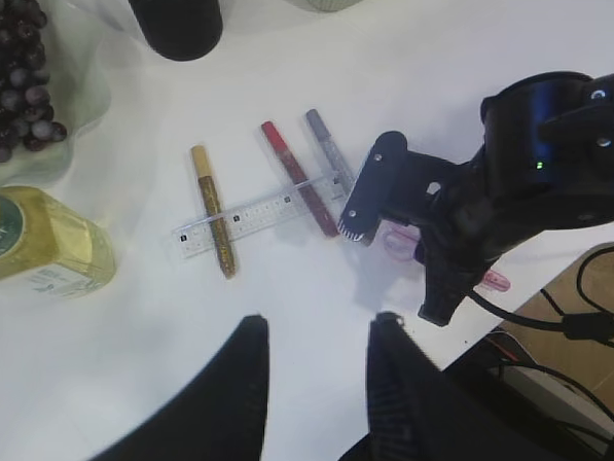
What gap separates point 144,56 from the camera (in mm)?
507

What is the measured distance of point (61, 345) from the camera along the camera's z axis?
0.446 meters

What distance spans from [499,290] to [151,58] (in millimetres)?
406

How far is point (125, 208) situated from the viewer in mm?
474

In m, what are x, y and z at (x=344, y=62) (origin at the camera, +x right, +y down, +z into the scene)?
(0.038, -0.172, 0.515)

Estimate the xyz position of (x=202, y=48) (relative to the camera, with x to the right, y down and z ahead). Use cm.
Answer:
(-10.4, -18.0, 49.8)

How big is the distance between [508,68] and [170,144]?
13.88 inches

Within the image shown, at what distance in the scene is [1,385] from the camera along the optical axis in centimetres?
43.7

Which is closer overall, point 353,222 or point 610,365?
point 353,222

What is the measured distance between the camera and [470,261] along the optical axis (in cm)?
32.2

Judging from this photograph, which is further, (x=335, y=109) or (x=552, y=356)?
(x=552, y=356)

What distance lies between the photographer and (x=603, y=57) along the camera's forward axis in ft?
1.737

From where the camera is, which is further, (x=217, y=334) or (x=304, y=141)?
(x=304, y=141)

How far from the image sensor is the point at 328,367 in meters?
0.452

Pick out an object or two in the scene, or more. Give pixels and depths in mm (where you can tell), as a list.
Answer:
- gold glue pen (214,210): 468 mm
- yellow bottle (43,254): 334 mm
- clear ruler (259,216)

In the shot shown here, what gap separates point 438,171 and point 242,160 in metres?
0.221

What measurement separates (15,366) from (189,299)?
154mm

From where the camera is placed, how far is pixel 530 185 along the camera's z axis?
0.765 ft
